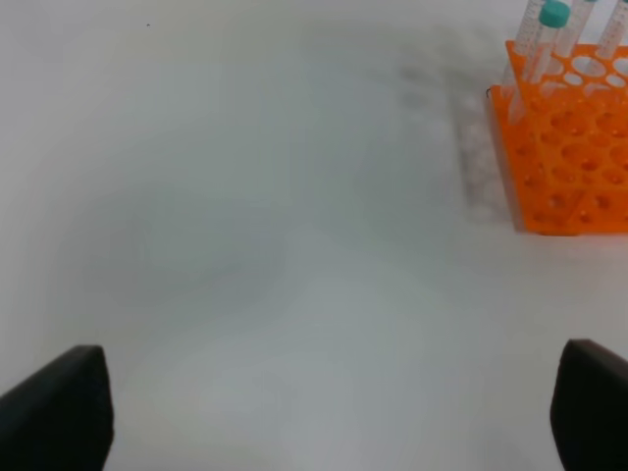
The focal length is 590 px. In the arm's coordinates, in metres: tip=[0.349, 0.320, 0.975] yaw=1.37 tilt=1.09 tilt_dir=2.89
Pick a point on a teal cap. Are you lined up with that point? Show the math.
Teal cap: pixel (554, 19)
Where the gripper would land if it went straight down: below the picture
Gap right in the picture ≈ 0.192 m
Gap up in the picture ≈ 0.368 m
Picture right, in the arm's axes = (cos(yaw), sin(yaw)) = (cos(1.37), sin(1.37)) = (0.199, 0.980)
Picture up, in the arm's axes = (-sin(yaw), cos(yaw)) = (-0.980, 0.199)
Move = gap right × picture right + gap up × picture up = 0.192 × (0.199, 0.980) + 0.368 × (-0.980, 0.199) = (-0.322, 0.261) m
Goal = tip + move = (0.349, 0.320) + (-0.322, 0.261) = (0.027, 0.581) m
Distance to move = √((-0.322)² + 0.261²) = 0.414 m
Lined up (within 0.02 m)? 0.414 ≥ 0.02, so no
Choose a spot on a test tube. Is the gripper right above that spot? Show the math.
Test tube: pixel (544, 36)
Where the gripper would land if it went straight down: below the picture
Gap right in the picture ≈ 0.190 m
Gap up in the picture ≈ 0.367 m
Picture right, in the arm's axes = (cos(yaw), sin(yaw)) = (cos(1.37), sin(1.37)) = (0.199, 0.980)
Picture up, in the arm's axes = (-sin(yaw), cos(yaw)) = (-0.980, 0.199)
Move = gap right × picture right + gap up × picture up = 0.190 × (0.199, 0.980) + 0.367 × (-0.980, 0.199) = (-0.322, 0.259) m
Goal = tip + move = (0.349, 0.320) + (-0.322, 0.259) = (0.027, 0.579) m
Distance to move = √((-0.322)² + 0.259²) = 0.413 m
Lined up (within 0.02 m)? 0.413 ≥ 0.02, so no
